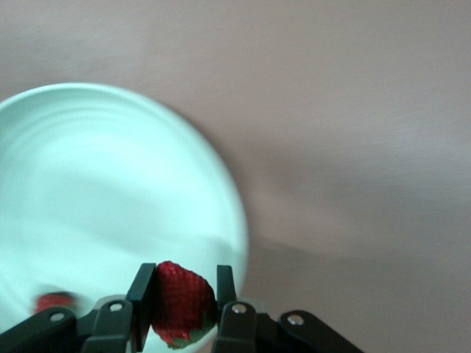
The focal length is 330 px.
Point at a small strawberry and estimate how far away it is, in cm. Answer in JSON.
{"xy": [57, 299], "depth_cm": 22.9}
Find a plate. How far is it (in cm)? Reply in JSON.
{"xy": [78, 183], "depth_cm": 22.0}
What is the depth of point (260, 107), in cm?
20.5
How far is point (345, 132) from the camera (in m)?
0.204
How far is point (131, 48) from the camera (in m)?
0.204
